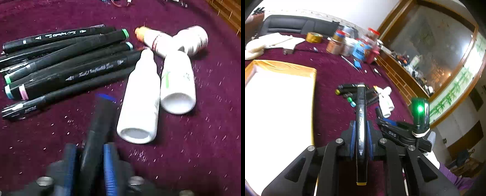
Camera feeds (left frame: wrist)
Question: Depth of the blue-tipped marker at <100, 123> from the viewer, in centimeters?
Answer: about 13.3 centimeters

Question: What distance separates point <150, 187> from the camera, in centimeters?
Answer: about 7.1 centimeters

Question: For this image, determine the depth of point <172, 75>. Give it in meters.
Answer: about 0.150 meters

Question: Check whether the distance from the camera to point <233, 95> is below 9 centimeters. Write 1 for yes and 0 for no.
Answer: 0

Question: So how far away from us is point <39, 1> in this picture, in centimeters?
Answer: about 30.2 centimeters

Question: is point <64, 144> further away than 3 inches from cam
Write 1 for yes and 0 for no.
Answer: 1

